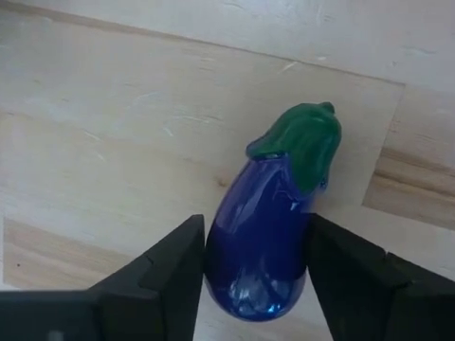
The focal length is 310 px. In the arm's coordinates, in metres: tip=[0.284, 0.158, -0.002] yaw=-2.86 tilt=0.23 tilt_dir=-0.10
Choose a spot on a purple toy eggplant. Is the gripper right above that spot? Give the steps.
Purple toy eggplant: pixel (263, 238)
Spot straight below the gripper: (254, 225)
Gap right in the image ≈ 0.006 m
Gap up in the image ≈ 0.005 m (measured parallel to the ground, though from here the point appears below the landing spot)
Image right, in the arm's axes = (cos(yaw), sin(yaw)) = (cos(-2.86), sin(-2.86)) = (-0.961, -0.278)
Image up, in the arm's axes = (-sin(yaw), cos(yaw)) = (0.278, -0.961)
Move = gap right × image right + gap up × image up = 0.006 × (-0.961, -0.278) + 0.005 × (0.278, -0.961) = (-0.004, -0.006) m
Target = tip + move = (0.284, 0.158) + (-0.004, -0.006) = (0.280, 0.152) m
Length of the move = √((-0.004)² + (-0.006)²) = 0.007 m
Lined up (within 0.02 m)? 0.007 < 0.02, so yes
